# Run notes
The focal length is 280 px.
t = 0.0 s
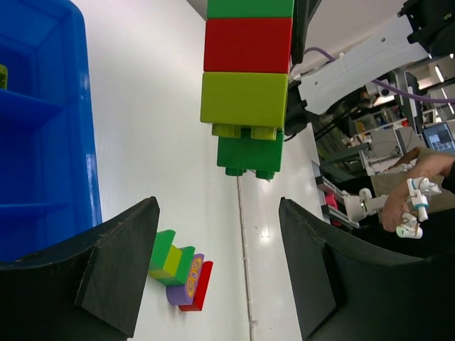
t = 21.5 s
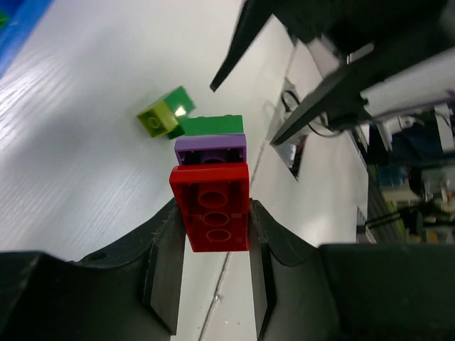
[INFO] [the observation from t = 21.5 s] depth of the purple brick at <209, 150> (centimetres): 13
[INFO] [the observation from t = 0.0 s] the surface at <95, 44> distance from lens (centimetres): 35
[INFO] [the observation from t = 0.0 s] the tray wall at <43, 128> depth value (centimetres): 25
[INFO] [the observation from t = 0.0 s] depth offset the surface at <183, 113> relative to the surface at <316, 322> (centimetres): 38
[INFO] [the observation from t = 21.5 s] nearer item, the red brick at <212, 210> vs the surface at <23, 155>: red brick at <212, 210>
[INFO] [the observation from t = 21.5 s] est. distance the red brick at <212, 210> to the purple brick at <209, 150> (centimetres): 3
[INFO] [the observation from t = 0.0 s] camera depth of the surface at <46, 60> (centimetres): 25
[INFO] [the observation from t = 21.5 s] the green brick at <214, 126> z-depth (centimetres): 15
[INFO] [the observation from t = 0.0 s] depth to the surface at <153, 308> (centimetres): 31
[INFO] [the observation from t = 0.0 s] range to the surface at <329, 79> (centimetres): 48
